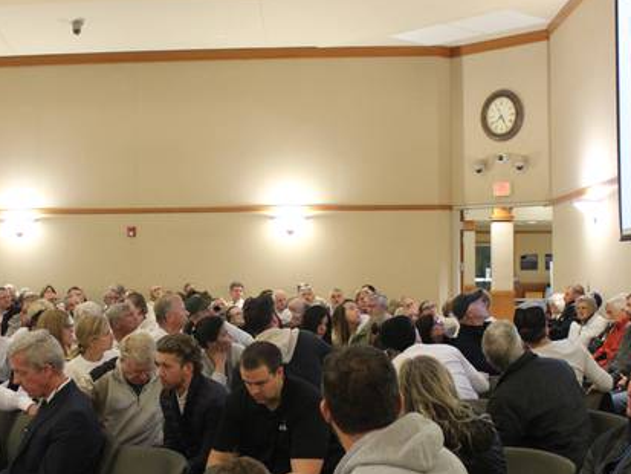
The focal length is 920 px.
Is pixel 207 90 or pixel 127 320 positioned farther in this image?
pixel 207 90

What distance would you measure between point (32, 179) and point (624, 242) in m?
9.27

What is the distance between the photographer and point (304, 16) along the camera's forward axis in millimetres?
11889

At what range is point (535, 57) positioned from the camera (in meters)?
13.4

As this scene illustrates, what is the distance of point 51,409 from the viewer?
3.69 metres

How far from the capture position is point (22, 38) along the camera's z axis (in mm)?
12800

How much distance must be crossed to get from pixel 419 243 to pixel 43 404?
432 inches

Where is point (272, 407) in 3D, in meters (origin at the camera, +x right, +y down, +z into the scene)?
(-0.17, 0.69, 3.67)

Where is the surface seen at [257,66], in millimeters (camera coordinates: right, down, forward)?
(-926, -2686, 14635)

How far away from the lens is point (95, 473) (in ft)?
12.3

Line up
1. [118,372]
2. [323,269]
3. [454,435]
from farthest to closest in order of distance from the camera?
[323,269] > [118,372] > [454,435]

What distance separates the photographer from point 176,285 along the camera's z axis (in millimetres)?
14543

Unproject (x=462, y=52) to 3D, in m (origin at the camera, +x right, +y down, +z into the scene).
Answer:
(2.22, -2.80, 14.32)

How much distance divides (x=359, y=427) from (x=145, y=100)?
1322 centimetres

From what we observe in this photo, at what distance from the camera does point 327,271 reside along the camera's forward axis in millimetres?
14406

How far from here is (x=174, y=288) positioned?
14.6 metres

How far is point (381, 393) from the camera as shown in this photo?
6.81ft

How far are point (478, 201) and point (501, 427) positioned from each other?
33.3ft

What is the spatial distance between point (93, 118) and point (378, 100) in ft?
14.9

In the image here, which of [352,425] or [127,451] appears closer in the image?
[352,425]

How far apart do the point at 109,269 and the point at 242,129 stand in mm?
3090

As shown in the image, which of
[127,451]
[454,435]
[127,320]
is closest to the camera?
[454,435]

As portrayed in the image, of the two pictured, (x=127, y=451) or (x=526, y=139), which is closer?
(x=127, y=451)
